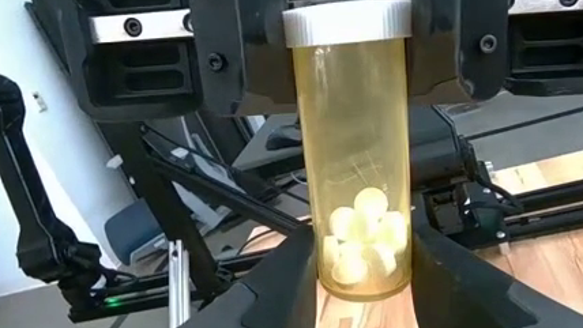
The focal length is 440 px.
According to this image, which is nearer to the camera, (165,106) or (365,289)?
(365,289)

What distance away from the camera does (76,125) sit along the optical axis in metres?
2.971

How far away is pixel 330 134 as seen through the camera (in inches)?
3.59

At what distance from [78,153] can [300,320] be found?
319.9cm

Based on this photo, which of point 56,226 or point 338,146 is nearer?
point 338,146

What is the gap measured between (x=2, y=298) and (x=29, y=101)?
154.5 cm

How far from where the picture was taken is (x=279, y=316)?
0.064 m

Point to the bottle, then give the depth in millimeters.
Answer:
[350,155], 91 millimeters

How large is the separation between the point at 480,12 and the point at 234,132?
3205 millimetres

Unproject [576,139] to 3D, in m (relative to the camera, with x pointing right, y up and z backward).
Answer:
(1.509, 0.130, -2.206)

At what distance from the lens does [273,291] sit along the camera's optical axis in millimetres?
71

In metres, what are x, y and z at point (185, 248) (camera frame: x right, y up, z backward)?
(-0.146, -0.118, -0.629)

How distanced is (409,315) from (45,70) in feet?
9.921

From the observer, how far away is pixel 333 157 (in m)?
0.092

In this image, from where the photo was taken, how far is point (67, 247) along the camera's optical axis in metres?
0.703

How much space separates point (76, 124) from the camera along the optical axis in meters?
2.972

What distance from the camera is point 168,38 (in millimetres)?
128

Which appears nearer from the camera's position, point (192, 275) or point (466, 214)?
point (466, 214)
